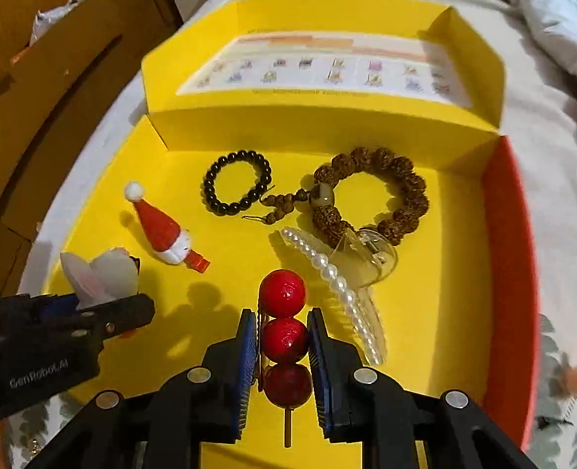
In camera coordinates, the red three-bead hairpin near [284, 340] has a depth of 10.8 centimetres.
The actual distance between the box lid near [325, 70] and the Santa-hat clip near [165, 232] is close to 21.0 centimetres.
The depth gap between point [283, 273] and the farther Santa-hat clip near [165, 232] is 9.7 centimetres.
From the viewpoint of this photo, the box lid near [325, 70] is 26.5 centimetres away.
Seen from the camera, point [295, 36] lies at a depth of 34.3 centimetres.
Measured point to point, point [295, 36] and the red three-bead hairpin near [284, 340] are 38.2 centimetres apart.
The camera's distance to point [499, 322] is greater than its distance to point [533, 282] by 3.1 centimetres.
